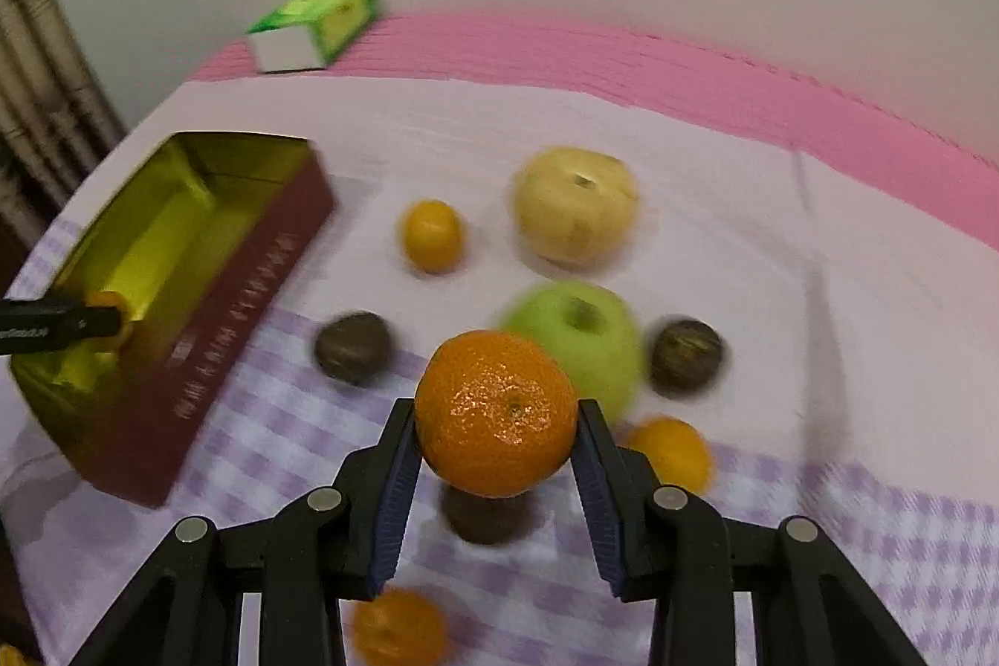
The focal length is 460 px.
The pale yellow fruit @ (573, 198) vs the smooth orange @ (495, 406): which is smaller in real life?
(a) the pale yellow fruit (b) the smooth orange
b
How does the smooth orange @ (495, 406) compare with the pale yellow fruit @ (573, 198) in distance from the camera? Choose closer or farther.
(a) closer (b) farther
a
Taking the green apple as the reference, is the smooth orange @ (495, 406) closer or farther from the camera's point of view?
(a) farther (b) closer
b
